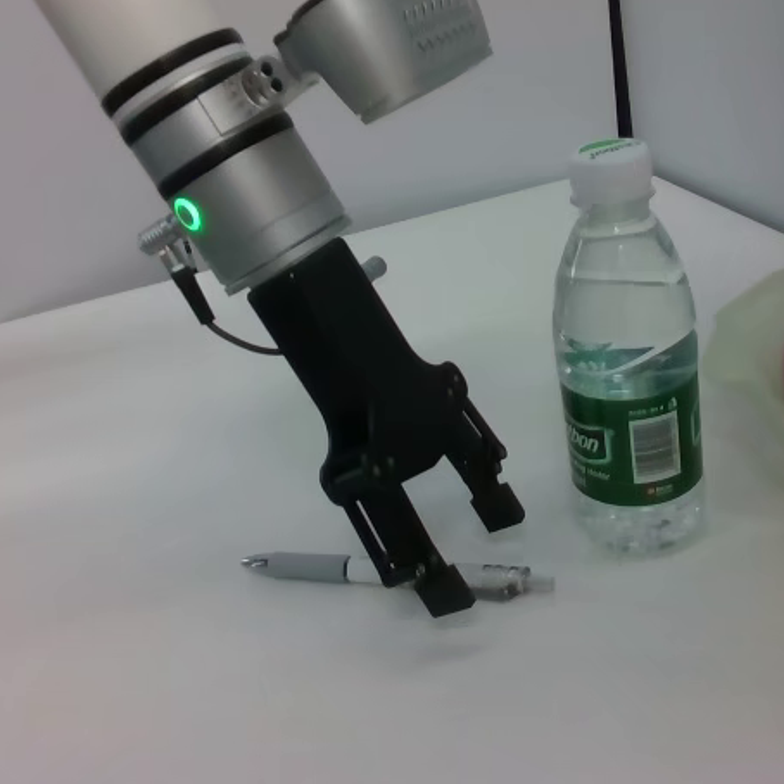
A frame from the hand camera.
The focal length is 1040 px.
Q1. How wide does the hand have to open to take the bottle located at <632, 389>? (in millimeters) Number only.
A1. 58

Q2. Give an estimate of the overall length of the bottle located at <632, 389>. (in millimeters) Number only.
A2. 181

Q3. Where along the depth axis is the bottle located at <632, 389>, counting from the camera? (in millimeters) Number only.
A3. 423

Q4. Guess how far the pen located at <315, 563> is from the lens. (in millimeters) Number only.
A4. 485

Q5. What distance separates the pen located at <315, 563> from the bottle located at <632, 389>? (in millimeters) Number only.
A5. 172

